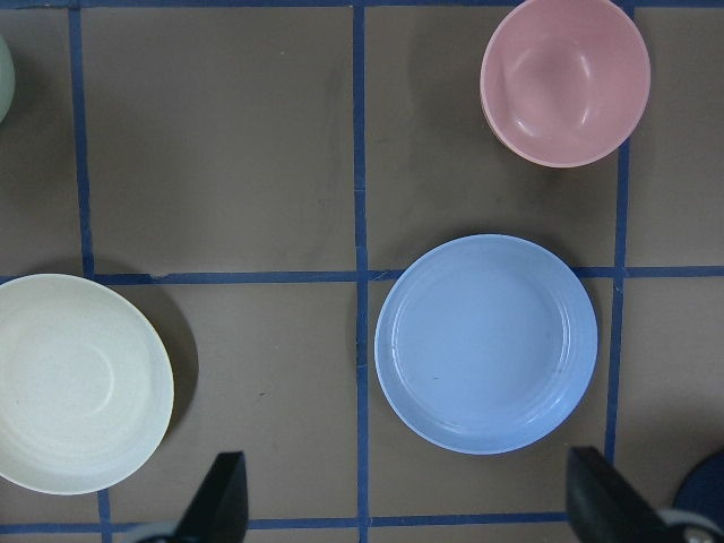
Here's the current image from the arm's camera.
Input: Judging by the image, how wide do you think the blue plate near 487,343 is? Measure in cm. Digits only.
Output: 20
